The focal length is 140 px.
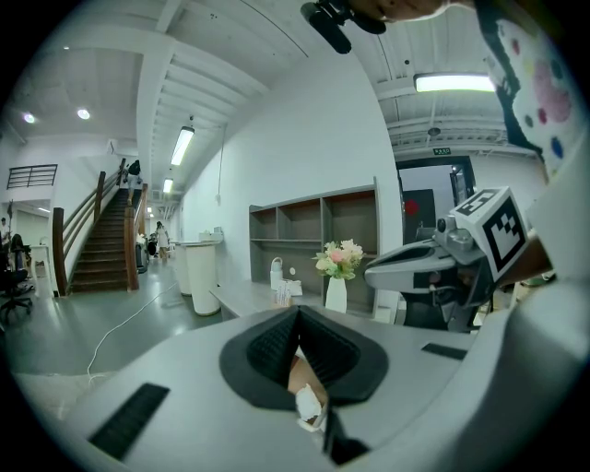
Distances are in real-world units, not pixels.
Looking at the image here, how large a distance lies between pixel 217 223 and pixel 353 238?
70.10 inches

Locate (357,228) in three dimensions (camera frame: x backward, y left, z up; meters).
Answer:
(-0.668, -0.313, 0.035)

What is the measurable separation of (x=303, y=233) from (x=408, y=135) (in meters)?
2.896

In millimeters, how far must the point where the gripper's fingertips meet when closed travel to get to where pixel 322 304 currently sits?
655

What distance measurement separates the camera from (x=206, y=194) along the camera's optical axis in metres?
2.116

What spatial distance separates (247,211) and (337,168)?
0.908 m

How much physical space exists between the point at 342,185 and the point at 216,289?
1038 millimetres

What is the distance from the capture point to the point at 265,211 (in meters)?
0.999

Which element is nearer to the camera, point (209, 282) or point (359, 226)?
point (359, 226)

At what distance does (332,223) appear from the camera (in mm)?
732

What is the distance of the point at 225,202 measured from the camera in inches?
63.22

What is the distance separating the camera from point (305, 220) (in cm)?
86.5

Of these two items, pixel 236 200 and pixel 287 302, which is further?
pixel 236 200

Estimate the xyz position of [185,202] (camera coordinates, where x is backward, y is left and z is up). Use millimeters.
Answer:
(-3415, 3238, 969)

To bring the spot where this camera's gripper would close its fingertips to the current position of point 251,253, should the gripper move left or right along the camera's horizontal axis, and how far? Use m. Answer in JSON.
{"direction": "left", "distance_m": 0.352}

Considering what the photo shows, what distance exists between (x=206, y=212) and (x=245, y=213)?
1251mm

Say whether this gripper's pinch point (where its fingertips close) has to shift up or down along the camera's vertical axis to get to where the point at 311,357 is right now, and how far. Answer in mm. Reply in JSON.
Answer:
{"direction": "down", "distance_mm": 40}

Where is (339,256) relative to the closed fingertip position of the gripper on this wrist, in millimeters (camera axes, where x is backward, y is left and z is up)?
(-303, -128, -13)

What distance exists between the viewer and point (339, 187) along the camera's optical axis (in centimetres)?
72.2

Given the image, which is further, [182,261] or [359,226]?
[182,261]

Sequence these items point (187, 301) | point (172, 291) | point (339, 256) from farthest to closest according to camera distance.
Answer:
point (172, 291)
point (187, 301)
point (339, 256)

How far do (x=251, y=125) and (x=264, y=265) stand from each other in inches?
59.73

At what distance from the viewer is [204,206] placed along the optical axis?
215.3 centimetres

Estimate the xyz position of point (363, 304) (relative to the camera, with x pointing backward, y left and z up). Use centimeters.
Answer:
(-63.0, -35.1, -36.0)

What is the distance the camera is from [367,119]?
0.589 meters

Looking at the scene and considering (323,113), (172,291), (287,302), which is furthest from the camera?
(172,291)

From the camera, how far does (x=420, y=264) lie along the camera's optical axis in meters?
0.113
